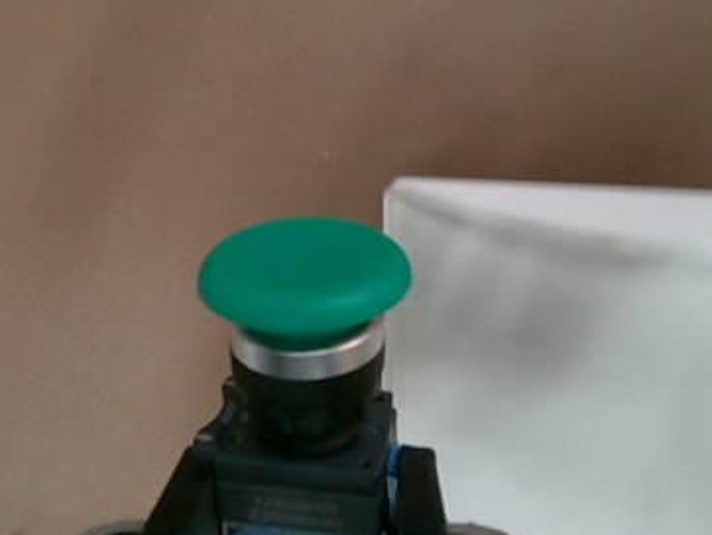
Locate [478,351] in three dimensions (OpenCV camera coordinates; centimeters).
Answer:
(4.1, 2.7, 25.4)

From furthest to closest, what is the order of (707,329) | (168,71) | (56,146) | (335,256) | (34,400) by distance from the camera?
(34,400), (56,146), (168,71), (707,329), (335,256)

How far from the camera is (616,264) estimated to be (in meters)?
0.22

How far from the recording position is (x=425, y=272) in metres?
0.25

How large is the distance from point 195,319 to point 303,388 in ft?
0.82

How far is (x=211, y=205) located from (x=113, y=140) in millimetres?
54

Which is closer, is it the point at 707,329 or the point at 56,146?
the point at 707,329

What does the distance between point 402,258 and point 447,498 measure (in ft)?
0.55

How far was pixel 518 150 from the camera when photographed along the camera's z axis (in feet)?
1.05

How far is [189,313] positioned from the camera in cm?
37.6

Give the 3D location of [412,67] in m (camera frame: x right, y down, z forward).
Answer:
(0.023, -0.084, 0.313)

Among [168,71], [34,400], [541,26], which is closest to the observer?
[541,26]

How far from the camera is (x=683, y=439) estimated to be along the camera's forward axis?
0.25 meters

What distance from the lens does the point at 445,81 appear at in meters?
0.31

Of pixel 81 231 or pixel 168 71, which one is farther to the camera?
pixel 81 231

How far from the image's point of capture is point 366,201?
0.34 m

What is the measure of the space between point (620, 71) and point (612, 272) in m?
0.12

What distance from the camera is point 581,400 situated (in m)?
0.25

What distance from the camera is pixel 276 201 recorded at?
1.136 ft

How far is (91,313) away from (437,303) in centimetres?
20.8

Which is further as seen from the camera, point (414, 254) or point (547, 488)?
point (547, 488)

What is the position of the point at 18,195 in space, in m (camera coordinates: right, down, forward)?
(-0.163, -0.035, 0.365)

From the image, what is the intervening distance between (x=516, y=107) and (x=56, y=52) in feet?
0.67
